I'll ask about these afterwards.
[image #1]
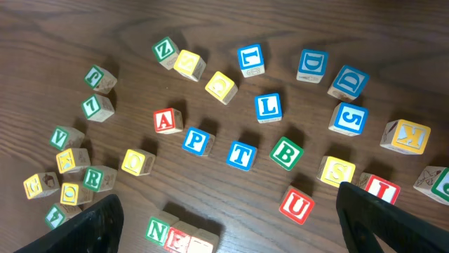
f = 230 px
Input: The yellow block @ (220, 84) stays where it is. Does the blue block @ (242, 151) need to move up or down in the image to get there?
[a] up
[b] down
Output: a
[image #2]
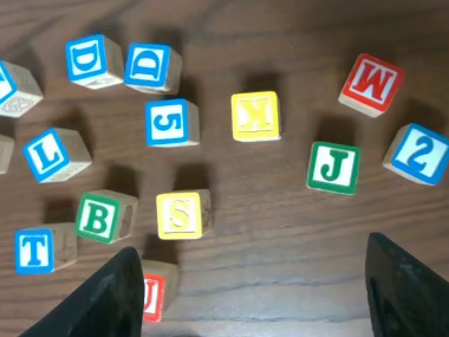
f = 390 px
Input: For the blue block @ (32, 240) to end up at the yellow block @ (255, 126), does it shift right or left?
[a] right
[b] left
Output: a
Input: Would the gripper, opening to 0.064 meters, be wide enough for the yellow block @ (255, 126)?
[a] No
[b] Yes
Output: b
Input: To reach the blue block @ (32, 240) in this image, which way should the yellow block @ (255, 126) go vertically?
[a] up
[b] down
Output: b
